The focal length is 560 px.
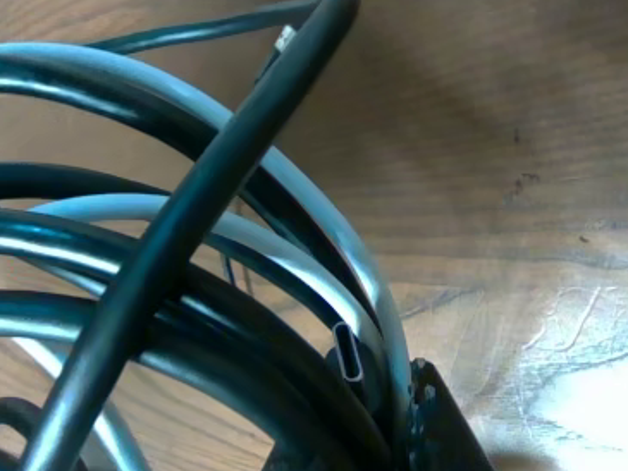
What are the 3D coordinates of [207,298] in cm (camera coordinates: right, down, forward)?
(-1.4, 0.8, 7.8)

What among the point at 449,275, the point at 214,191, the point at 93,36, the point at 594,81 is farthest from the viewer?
the point at 93,36

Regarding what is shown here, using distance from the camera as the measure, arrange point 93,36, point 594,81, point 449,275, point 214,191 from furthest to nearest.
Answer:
point 93,36 > point 449,275 > point 594,81 > point 214,191

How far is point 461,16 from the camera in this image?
0.212 m

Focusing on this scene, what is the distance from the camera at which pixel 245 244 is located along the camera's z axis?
9.1cm

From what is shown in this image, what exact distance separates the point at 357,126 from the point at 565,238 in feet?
0.347

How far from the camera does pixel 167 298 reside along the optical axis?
0.254 ft

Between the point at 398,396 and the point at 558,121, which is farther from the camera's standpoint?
the point at 558,121

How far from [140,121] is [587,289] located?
0.532ft

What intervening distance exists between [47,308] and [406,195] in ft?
0.579

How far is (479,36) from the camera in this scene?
20.8 centimetres

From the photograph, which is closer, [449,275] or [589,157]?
[589,157]

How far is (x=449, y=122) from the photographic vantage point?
0.220 metres

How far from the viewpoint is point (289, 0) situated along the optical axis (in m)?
0.276

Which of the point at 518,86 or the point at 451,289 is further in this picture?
the point at 451,289

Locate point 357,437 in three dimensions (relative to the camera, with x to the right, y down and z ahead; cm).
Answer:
(0.6, 2.8, 8.0)

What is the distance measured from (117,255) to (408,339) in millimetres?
184

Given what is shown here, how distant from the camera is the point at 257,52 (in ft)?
0.969

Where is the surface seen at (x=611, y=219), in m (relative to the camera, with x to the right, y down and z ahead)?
(0.101, -0.005, 0.181)

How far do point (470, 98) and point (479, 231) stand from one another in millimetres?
52

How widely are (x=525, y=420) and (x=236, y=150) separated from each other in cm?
18.0

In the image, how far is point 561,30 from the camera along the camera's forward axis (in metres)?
0.186

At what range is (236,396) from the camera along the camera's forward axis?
0.076 metres
